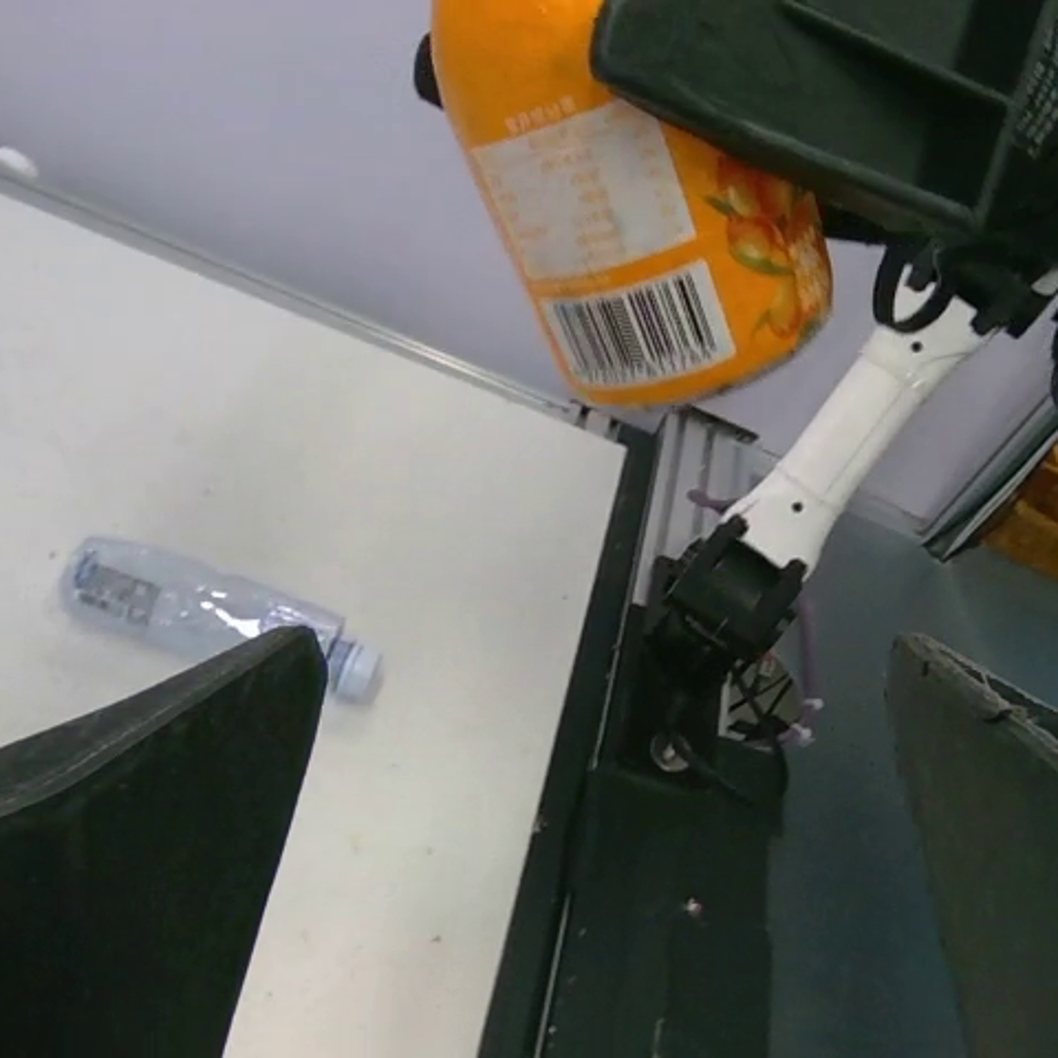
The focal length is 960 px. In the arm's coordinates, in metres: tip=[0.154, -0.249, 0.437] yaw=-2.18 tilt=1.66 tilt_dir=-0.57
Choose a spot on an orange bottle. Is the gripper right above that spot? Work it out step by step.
Orange bottle: at (668, 247)
Going straight down, the gripper lands: below the image
Offset right in the image: about -0.002 m
Offset up in the image: about 0.069 m
Image right, in the arm's axes = (cos(yaw), sin(yaw)) = (cos(-2.18), sin(-2.18)) = (-0.572, -0.820)
Image up, in the arm's axes = (-sin(yaw), cos(yaw)) = (0.820, -0.572)
Move = offset right * image right + offset up * image up = -0.002 * (-0.572, -0.820) + 0.069 * (0.820, -0.572) = (0.058, -0.038) m
Target = tip + move = (0.154, -0.249) + (0.058, -0.038) = (0.212, -0.287) m
Distance to move = sqrt(0.058^2 + (-0.038)^2) = 0.069 m
Lined up (within 0.02 m)? 0.069 >= 0.02, so no
